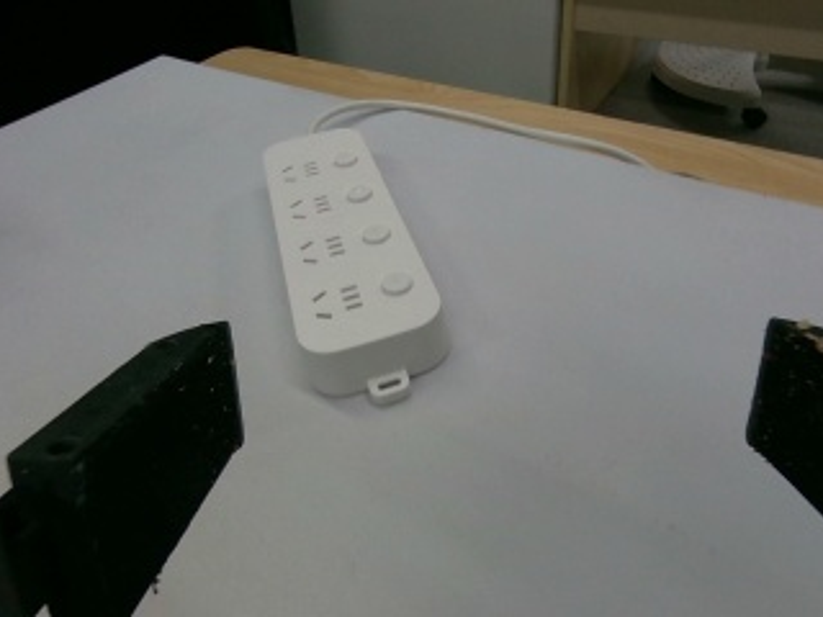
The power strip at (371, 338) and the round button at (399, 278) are 3.7 centimeters apart.
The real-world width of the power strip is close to 6.7 centimeters.
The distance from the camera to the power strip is 24.1 centimeters.
